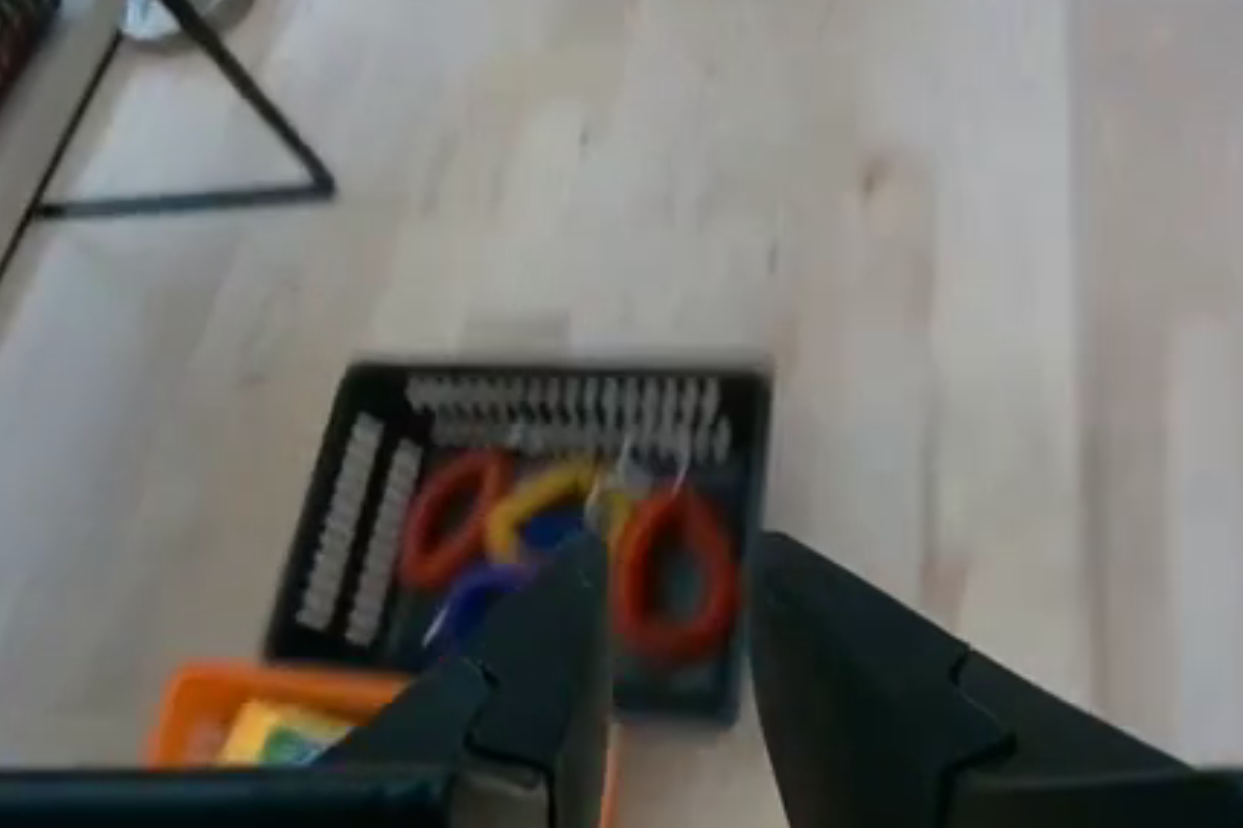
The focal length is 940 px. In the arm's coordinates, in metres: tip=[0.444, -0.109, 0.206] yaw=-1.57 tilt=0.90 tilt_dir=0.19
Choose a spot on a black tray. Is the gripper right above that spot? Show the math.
Black tray: at (419, 414)
Going straight down, the gripper lands at: (783, 801)
Offset right in the picture: about -0.118 m
Offset up in the picture: about 0.134 m
Picture right, in the arm's axes = (cos(yaw), sin(yaw)) = (cos(-1.57), sin(-1.57)) = (0.001, -1.000)
Picture up, in the arm's axes = (-sin(yaw), cos(yaw)) = (1.000, 0.001)
Move = offset right * picture right + offset up * picture up = -0.118 * (0.001, -1.000) + 0.134 * (1.000, 0.001) = (0.134, 0.118) m
New position = tip + move = (0.444, -0.109) + (0.134, 0.118) = (0.578, 0.009) m
Distance to move = sqrt(0.134^2 + 0.118^2) = 0.179 m
Lined up (within 0.02 m)? 0.179 >= 0.02, so no
